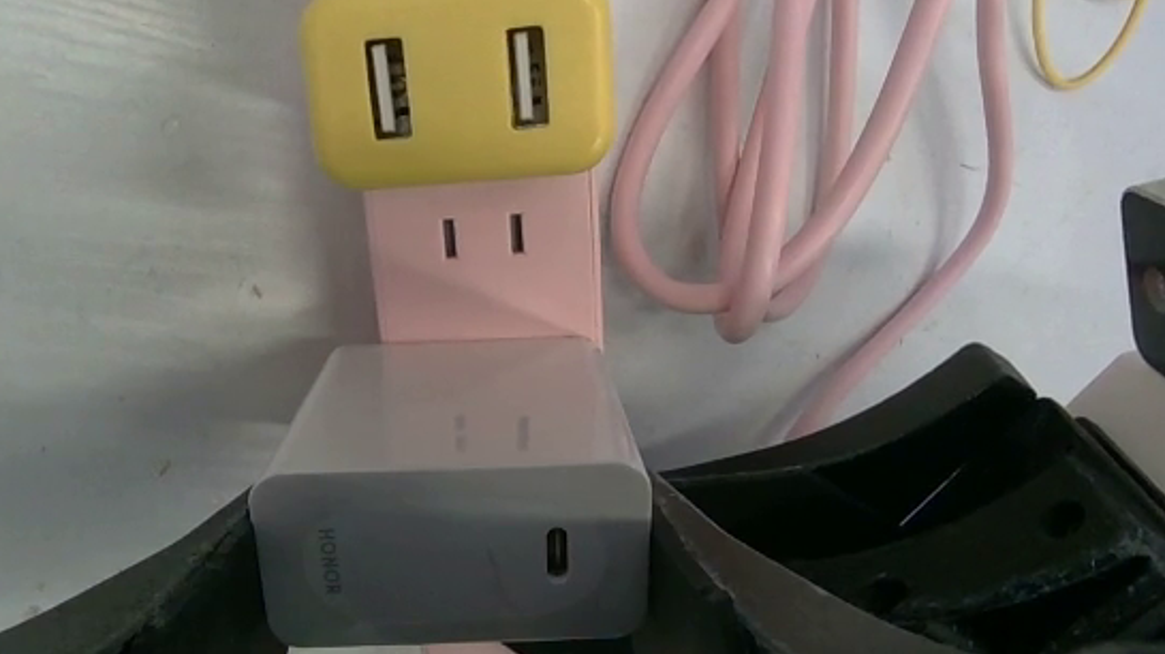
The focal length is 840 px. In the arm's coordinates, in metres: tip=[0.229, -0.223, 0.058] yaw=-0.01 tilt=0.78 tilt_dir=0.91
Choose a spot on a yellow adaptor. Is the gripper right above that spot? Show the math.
Yellow adaptor: pixel (456, 78)
Where the gripper would land: (465, 482)
Offset right in the image ~ -0.005 m
Offset up in the image ~ 0.068 m
Image right, in the arm's axes = (cos(yaw), sin(yaw)) = (cos(-0.01), sin(-0.01)) = (1.000, -0.010)
Image up, in the arm's axes = (-sin(yaw), cos(yaw)) = (0.010, 1.000)
Move = offset right * image right + offset up * image up = -0.005 * (1.000, -0.010) + 0.068 * (0.010, 1.000) = (-0.004, 0.068) m
Target = tip + move = (0.229, -0.223) + (-0.004, 0.068) = (0.225, -0.155) m
Length of the move = sqrt((-0.004)**2 + 0.068**2) = 0.068 m
Lined up (within 0.02 m)? 0.068 >= 0.02, so no
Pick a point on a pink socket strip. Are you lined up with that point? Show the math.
Pink socket strip: pixel (482, 263)
Where the gripper would land: (465, 482)
Offset right in the image ~ 0.012 m
Offset up in the image ~ 0.036 m
Image right, in the arm's axes = (cos(yaw), sin(yaw)) = (cos(-0.01), sin(-0.01)) = (1.000, -0.010)
Image up, in the arm's axes = (-sin(yaw), cos(yaw)) = (0.010, 1.000)
Move = offset right * image right + offset up * image up = 0.012 * (1.000, -0.010) + 0.036 * (0.010, 1.000) = (0.012, 0.036) m
Target = tip + move = (0.229, -0.223) + (0.012, 0.036) = (0.241, -0.187) m
Length of the move = sqrt(0.012**2 + 0.036**2) = 0.038 m
Lined up (within 0.02 m)? 0.038 >= 0.02, so no
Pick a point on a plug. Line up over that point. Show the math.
Plug: pixel (447, 520)
Where the gripper would land: (465, 482)
Offset right in the image ~ -0.019 m
Offset up in the image ~ 0.010 m (measured in the arm's xy plane; from this camera angle, the point appears below the landing spot)
Image right, in the arm's axes = (cos(yaw), sin(yaw)) = (cos(-0.01), sin(-0.01)) = (1.000, -0.010)
Image up, in the arm's axes = (-sin(yaw), cos(yaw)) = (0.010, 1.000)
Move = offset right * image right + offset up * image up = -0.019 * (1.000, -0.010) + 0.010 * (0.010, 1.000) = (-0.019, 0.010) m
Target = tip + move = (0.229, -0.223) + (-0.019, 0.010) = (0.210, -0.213) m
Length of the move = sqrt((-0.019)**2 + 0.010**2) = 0.021 m
Lined up already (within 0.02 m)? 0.021 >= 0.02, so no
